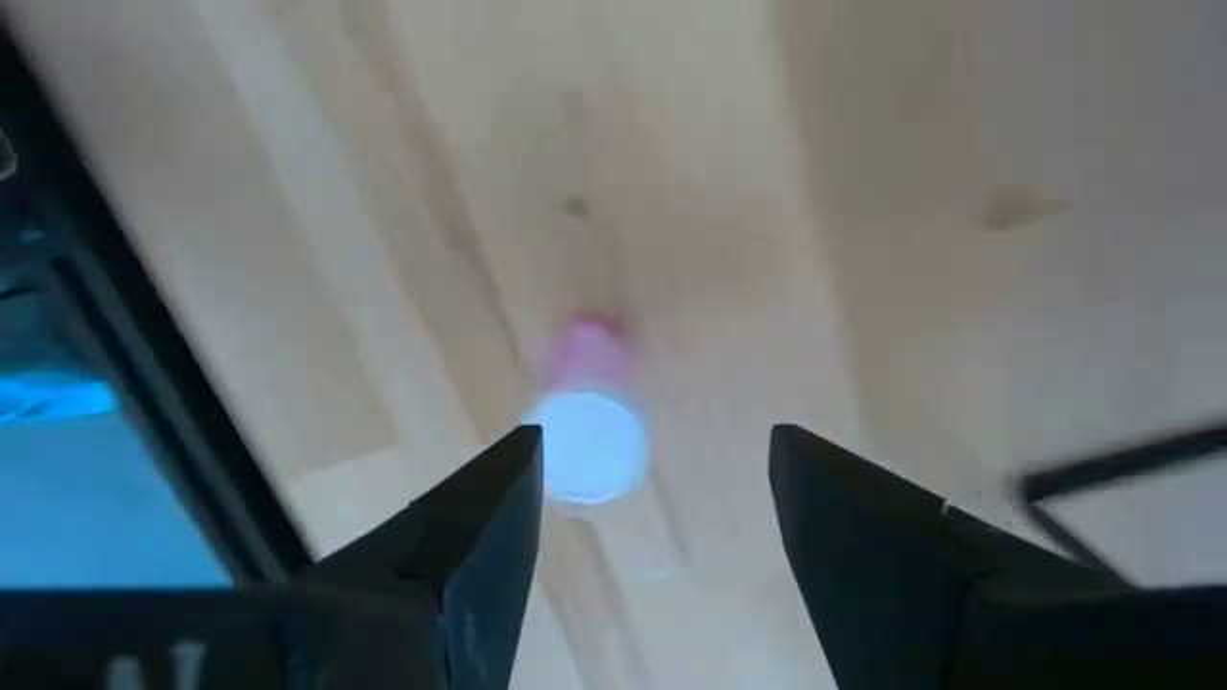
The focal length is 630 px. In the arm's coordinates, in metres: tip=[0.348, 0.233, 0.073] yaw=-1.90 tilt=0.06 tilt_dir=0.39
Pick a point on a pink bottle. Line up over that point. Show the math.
Pink bottle: pixel (589, 432)
Spot straight below the gripper: (659, 323)
Offset right in the picture ≈ -0.016 m
Offset up in the picture ≈ -0.006 m
Picture right, in the arm's axes = (cos(yaw), sin(yaw)) = (cos(-1.90), sin(-1.90)) = (-0.323, -0.946)
Picture up, in the arm's axes = (-sin(yaw), cos(yaw)) = (0.946, -0.323)
Move = offset right × picture right + offset up × picture up = -0.016 × (-0.323, -0.946) + (-0.006) × (0.946, -0.323) = (-0.001, 0.017) m
Goal = tip + move = (0.348, 0.233) + (-0.001, 0.017) = (0.347, 0.250) m
Length of the move = √((-0.001)² + 0.017²) = 0.017 m
Lined up to begin with (within 0.02 m)? 0.017 < 0.02, so yes
